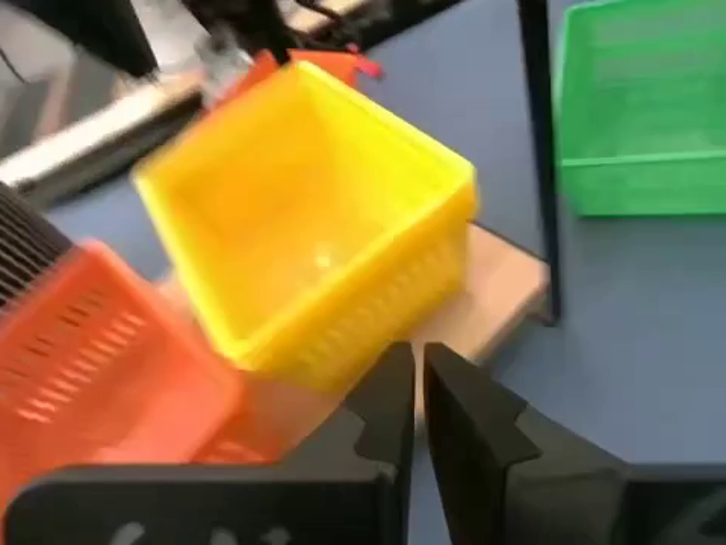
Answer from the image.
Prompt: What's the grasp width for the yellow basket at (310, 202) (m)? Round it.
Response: Roughly 0.11 meters.

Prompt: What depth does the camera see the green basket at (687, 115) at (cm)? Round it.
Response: Its depth is about 31 centimeters.

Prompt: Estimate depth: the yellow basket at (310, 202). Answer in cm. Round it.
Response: I'd say 30 centimeters.

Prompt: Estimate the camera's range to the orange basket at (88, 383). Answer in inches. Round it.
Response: Somewhere near 11 inches.

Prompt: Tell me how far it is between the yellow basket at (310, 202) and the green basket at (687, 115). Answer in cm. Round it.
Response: Roughly 25 centimeters.

